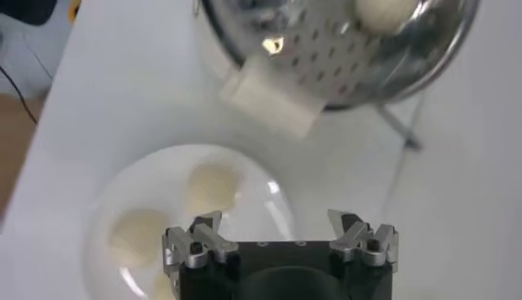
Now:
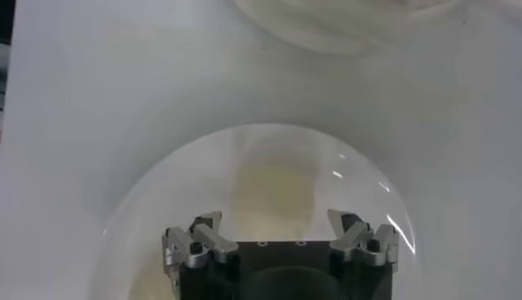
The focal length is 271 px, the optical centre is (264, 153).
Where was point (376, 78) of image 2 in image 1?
[286, 135]
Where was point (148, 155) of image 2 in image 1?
[131, 152]
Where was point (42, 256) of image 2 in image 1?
[44, 203]
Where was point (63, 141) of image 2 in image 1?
[76, 132]
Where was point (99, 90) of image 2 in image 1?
[108, 104]
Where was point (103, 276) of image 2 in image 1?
[84, 223]
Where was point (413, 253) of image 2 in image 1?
hidden
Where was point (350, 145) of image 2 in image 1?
[260, 172]
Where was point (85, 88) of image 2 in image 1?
[99, 101]
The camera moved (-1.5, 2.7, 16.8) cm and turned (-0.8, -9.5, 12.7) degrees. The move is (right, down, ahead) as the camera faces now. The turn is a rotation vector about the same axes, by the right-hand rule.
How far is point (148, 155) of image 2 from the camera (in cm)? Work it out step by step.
Same point in image 1: (131, 152)
Lens distortion: small
Without the rotation = (131, 152) rotated by (0.8, 9.5, -12.7) degrees = (185, 171)
Shift in x = 185 - 148 = 37 px
Pixels from centre = 185 - 264 = -79 px
Depth = (focal length * move right - pixels from centre * move ahead) / shift = (271 * (-1.5) - (-79) * 16.8) / 37 = (-406.5 - (-1327.2)) / 37 = 920.7 / 37 = 24.9 cm
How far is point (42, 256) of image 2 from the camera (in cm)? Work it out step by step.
Same point in image 1: (44, 203)
Lens distortion: small
Without the rotation = (44, 203) rotated by (0.8, 9.5, -12.7) degrees = (124, 232)
Shift in x = 124 - 42 = 82 px
Pixels from centre = 124 - 264 = -140 px
Depth = (focal length * move right - pixels from centre * move ahead) / shift = (271 * (-1.5) - (-140) * 16.8) / 82 = (-406.5 - (-2352)) / 82 = 1945.5 / 82 = 23.7 cm
